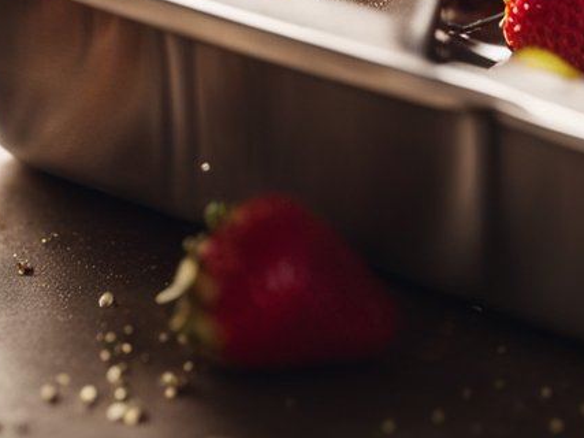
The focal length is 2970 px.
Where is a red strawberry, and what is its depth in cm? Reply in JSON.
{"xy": [278, 290], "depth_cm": 55.4}
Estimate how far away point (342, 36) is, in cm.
55.1
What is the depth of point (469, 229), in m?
0.573
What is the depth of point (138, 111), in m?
0.600
